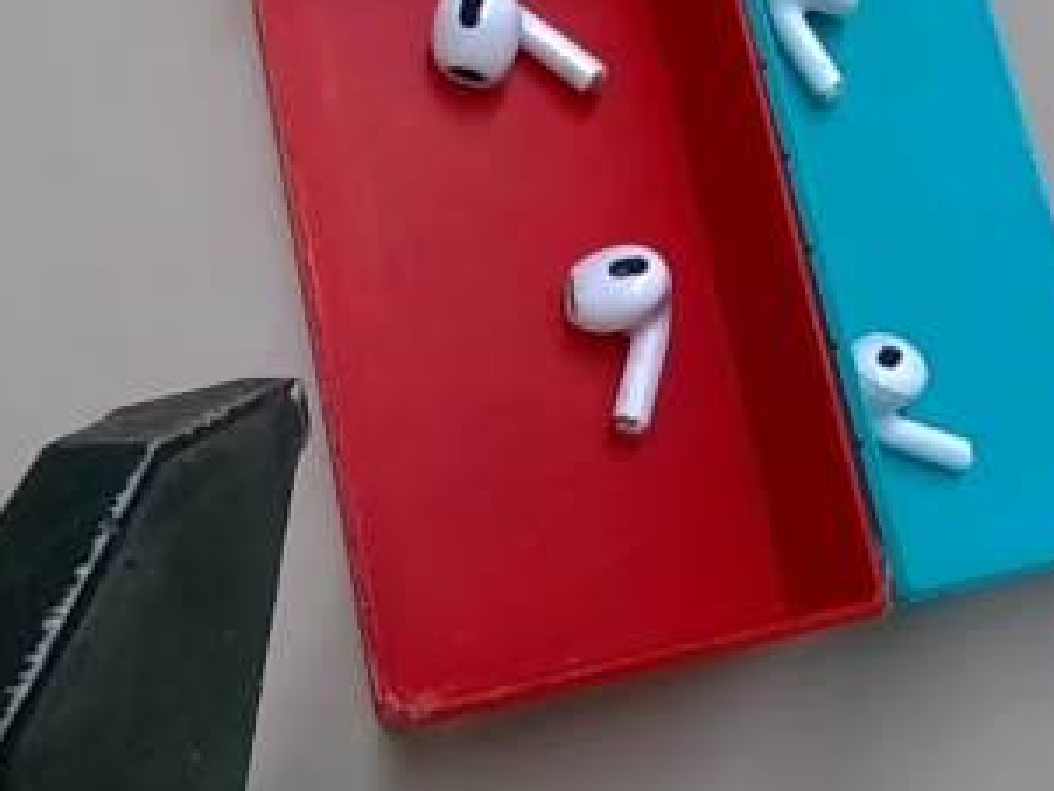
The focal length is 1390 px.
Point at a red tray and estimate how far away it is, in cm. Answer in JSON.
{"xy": [537, 551], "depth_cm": 22.0}
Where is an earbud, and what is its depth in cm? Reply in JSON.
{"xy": [484, 26], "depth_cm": 23.1}
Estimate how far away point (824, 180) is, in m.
0.259
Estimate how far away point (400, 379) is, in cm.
22.2
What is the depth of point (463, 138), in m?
0.237
